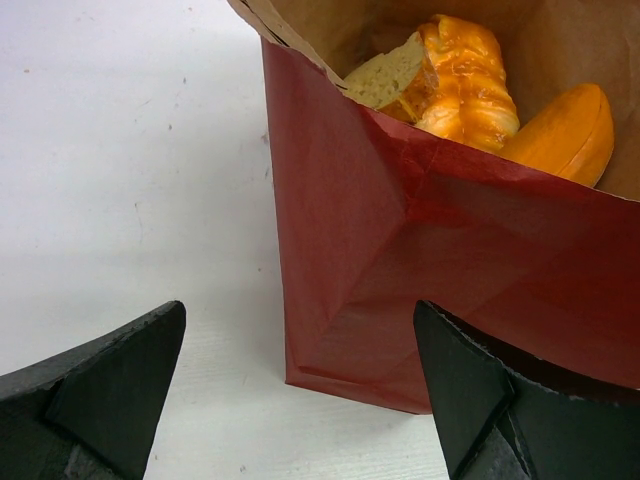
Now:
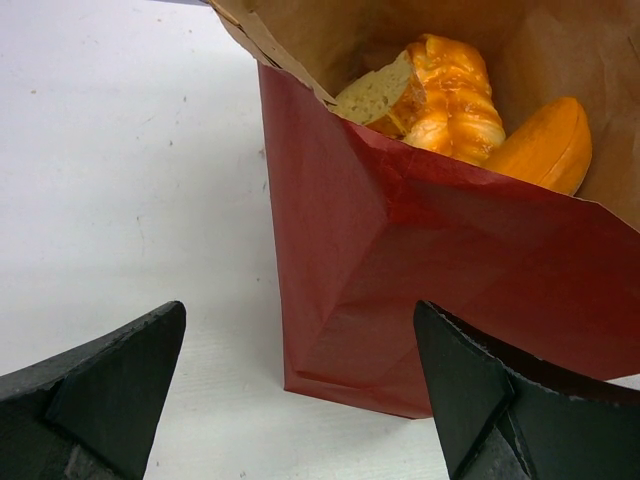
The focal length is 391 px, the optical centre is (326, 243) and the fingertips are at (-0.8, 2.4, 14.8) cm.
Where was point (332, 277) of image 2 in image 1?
[340, 274]
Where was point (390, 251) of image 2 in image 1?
[405, 250]
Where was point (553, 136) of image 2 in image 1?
[573, 125]
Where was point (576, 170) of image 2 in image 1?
[597, 162]
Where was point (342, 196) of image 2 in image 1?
[353, 189]
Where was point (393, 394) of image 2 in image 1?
[398, 391]
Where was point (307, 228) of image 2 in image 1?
[313, 221]
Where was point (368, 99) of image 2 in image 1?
[377, 83]
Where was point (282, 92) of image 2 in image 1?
[289, 73]
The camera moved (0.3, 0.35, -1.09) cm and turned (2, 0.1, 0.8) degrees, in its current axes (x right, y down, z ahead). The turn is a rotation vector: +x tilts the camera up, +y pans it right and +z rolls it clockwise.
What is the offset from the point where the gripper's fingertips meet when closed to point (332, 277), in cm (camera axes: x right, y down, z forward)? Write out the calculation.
Same point in image 1: (340, 274)
Lens distortion: small
Without the rotation = (340, 274) rotated by (-2, -0.1, -0.8) degrees = (340, 288)
Parallax in y = 288 - 277 = 11 px
Pixels from centre = 288 - 243 = 45 px
Depth = (focal length * move down - pixels from centre * move ahead) / parallax = (391 * 0.35 - 45 * (-1.09)) / 11 = (136.85 - (-49.05)) / 11 = 185.9 / 11 = 16.9 cm
Right of the camera = (x - centre x) * depth / focal length = (332 - 326) * 16.9 / 391 = 0.3 cm
Down from the camera = (y - centre y) * depth / focal length = (277 - 243) * 16.9 / 391 = 1.5 cm
From the fingertips = (right, down, depth) - fingertips = (0.3, 1.5, 16.9) - (-0.8, 2.4, 14.8) = (1.1, -0.9, 2.1) cm
Would closing now pinch that exact spot? no
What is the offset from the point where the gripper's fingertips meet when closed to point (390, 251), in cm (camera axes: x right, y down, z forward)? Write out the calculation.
Same point in image 1: (405, 250)
Lens distortion: small
Without the rotation = (405, 250) rotated by (-2, -0.1, -0.8) degrees = (405, 263)
Parallax in x = 405 - 390 = 15 px
Pixels from centre = 405 - 326 = 79 px
Depth = (focal length * move right - pixels from centre * move ahead) / parallax = (391 * 0.3 - 79 * (-1.09)) / 15 = (117.3 - (-86.11)) / 15 = 203.41 / 15 = 13.6 cm
Right of the camera = (x - centre x) * depth / focal length = (390 - 326) * 13.6 / 391 = 2.2 cm
Down from the camera = (y - centre y) * depth / focal length = (251 - 243) * 13.6 / 391 = 0.3 cm
From the fingertips = (right, down, depth) - fingertips = (2.2, 0.3, 13.6) - (-0.8, 2.4, 14.8) = (3.0, -2.1, -1.2) cm
Would closing now pinch that exact spot? no
